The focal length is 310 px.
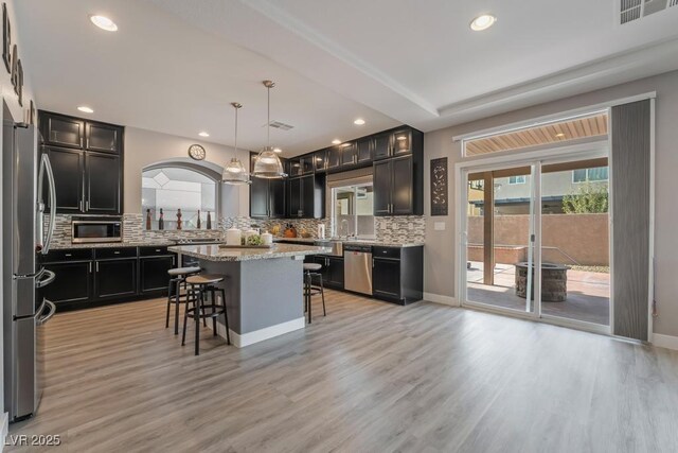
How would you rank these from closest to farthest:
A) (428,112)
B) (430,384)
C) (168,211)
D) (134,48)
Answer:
1. (430,384)
2. (134,48)
3. (428,112)
4. (168,211)

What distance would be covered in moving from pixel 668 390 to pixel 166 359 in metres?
3.95

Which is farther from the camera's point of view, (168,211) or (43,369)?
(168,211)

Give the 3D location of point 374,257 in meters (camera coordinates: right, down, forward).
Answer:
(0.57, 0.49, 4.93)

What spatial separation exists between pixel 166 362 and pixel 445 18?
363 centimetres

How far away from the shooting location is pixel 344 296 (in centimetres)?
517

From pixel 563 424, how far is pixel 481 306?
2600 millimetres

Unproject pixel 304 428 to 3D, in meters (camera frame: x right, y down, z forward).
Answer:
(-0.20, 1.19, 1.82)

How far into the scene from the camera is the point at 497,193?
14.1 ft

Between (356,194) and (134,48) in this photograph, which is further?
(356,194)

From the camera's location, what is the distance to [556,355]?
282 centimetres

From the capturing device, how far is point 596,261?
3.55 meters

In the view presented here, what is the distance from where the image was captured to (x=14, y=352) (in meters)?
1.80

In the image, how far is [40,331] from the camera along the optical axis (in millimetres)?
2090

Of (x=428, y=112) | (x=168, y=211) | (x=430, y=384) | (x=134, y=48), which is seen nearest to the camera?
(x=430, y=384)

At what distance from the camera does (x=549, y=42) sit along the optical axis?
269 cm

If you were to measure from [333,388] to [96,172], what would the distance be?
4.87 m

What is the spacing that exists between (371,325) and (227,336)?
1.62 meters

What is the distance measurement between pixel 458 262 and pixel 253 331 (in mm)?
3059

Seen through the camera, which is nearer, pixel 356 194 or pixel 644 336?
pixel 644 336

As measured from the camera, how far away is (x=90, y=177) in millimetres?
4660

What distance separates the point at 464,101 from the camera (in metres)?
3.96

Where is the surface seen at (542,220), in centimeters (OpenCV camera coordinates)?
(258, -8, 388)
